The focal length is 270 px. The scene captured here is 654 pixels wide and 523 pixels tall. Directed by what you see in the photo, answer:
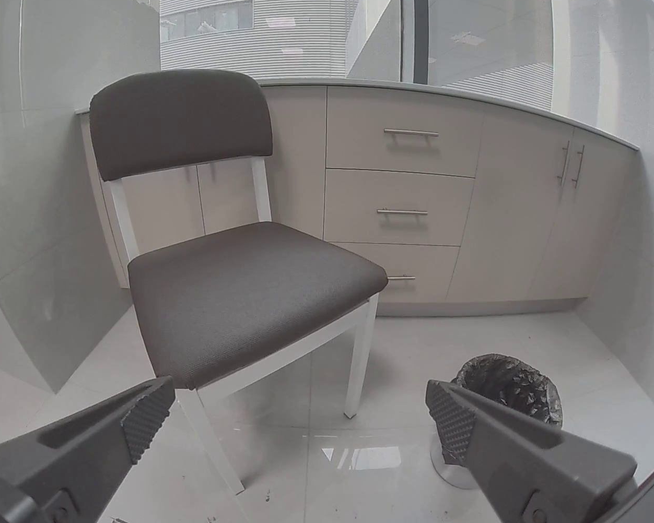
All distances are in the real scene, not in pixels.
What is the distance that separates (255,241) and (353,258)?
0.201 meters

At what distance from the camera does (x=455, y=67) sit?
0.987 m

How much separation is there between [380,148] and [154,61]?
1.144 metres

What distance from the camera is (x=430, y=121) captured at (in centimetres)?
66.5

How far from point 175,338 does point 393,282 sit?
746mm

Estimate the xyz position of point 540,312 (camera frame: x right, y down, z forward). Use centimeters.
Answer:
(99.4, 24.0, 107.9)

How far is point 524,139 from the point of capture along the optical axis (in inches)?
26.84

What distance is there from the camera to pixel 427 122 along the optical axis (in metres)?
0.665

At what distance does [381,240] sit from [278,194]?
341mm

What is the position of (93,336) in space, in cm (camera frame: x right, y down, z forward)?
(-81.0, 27.8, 72.4)

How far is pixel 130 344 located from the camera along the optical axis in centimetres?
78.1

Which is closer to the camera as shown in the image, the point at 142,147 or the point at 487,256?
the point at 142,147

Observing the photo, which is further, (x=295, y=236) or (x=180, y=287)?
(x=295, y=236)

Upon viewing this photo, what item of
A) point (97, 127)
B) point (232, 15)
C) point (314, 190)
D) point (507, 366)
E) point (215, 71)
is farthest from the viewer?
point (232, 15)

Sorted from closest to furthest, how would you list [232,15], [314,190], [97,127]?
[97,127]
[314,190]
[232,15]

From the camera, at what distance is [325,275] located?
0.421 metres

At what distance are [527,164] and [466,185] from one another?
0.230 m

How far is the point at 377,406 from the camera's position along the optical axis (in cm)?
69.2

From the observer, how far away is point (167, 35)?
34.05 inches

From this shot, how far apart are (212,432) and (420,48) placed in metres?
1.368

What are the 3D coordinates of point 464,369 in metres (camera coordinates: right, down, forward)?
(0.286, 0.221, 0.510)

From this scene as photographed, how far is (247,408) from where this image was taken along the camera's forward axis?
653mm
